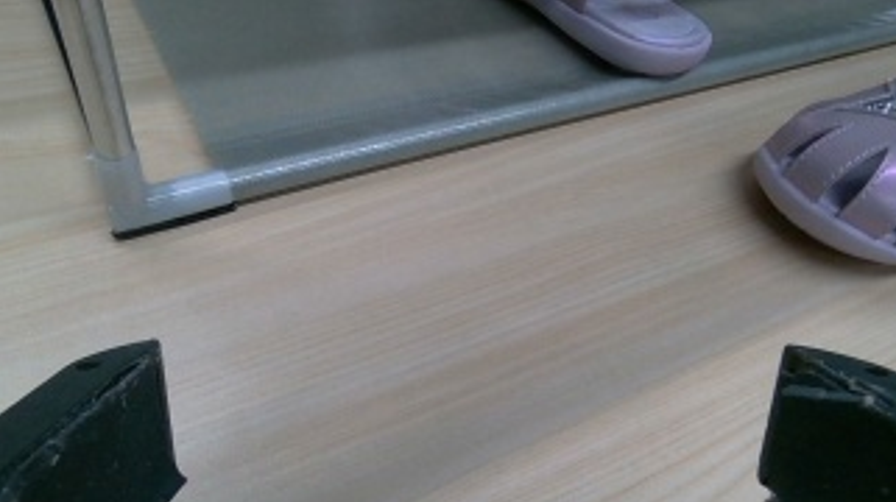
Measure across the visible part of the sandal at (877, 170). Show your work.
Actual size ~ 5.7 cm
Opposite edges: (877, 87), (877, 260)
Size in the image = 260 - 87 = 173 px
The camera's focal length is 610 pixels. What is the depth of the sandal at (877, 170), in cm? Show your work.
Distance from the camera = focal length * actual size / size in the image = 610 * 5.7 / 173 = 20.1 cm
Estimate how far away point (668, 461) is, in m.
0.164
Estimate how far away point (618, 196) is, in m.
0.225
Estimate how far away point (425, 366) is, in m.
0.171
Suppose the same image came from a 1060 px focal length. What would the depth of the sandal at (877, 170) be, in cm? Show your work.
Distance from the camera = focal length * actual size / size in the image = 1060 * 5.7 / 173 = 34.9 cm
